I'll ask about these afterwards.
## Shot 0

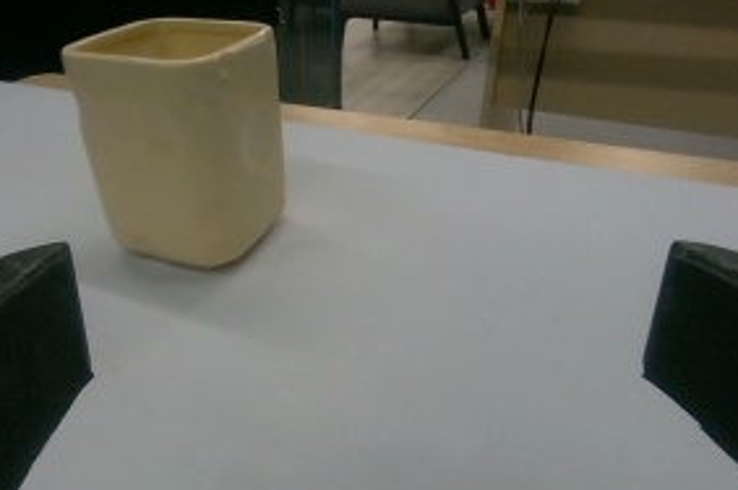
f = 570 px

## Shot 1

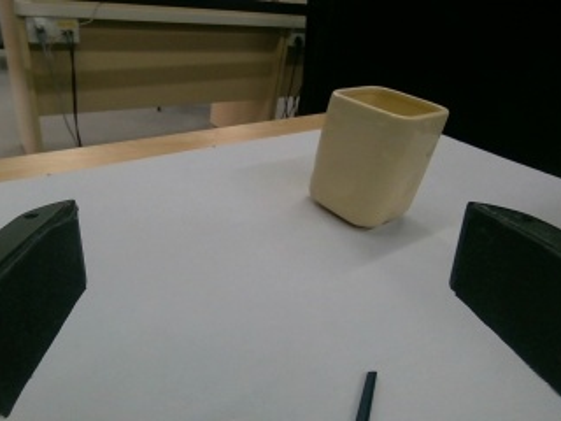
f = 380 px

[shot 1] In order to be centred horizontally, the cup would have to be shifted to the left.
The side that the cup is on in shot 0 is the left.
